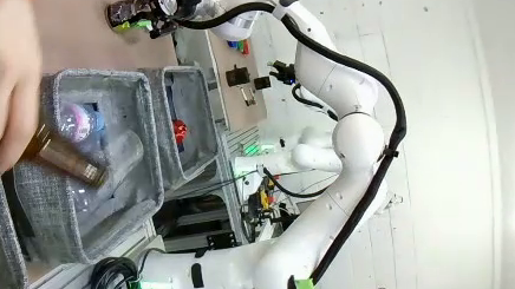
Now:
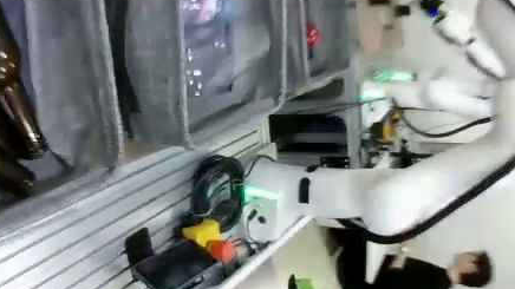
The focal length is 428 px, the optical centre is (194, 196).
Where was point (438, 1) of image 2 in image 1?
[296, 67]
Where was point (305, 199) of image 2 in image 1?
[199, 284]
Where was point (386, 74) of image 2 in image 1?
[255, 147]
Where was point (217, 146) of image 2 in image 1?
[107, 249]
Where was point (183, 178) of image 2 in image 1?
[81, 285]
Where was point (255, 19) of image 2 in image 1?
[127, 128]
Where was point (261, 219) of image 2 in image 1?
out of view
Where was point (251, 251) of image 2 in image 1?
out of view
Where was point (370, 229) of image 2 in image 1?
out of view
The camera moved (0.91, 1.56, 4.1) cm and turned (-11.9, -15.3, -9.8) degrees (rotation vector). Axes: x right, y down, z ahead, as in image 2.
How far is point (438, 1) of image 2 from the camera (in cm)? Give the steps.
In image 1: (296, 67)
Lens distortion: too large to triangulate
Depth ≈ 163.6 cm
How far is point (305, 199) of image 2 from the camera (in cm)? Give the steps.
In image 1: (199, 284)
Lens distortion: small
With the camera's turn undone = (199, 284) rotated by (11.9, 15.3, 9.8) degrees = (307, 205)
Shift in y = 205 − 199 = 6 px, too small to triangulate
Depth ≈ 90.7 cm
